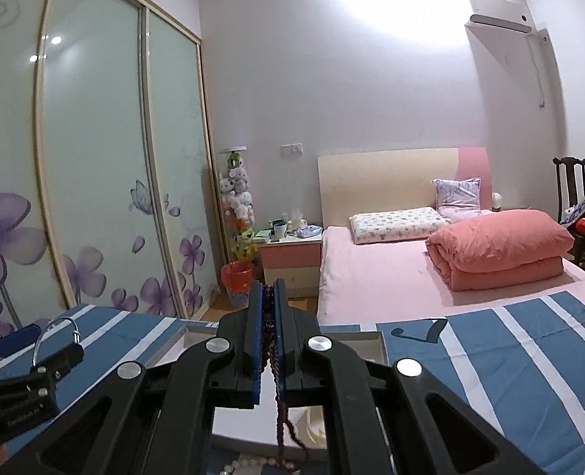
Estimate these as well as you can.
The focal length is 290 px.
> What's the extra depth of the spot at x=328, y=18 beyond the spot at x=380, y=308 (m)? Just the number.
0.80
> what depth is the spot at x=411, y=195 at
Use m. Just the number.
2.09
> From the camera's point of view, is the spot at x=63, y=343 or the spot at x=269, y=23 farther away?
spot at x=269, y=23
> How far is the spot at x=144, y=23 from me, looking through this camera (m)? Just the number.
1.24
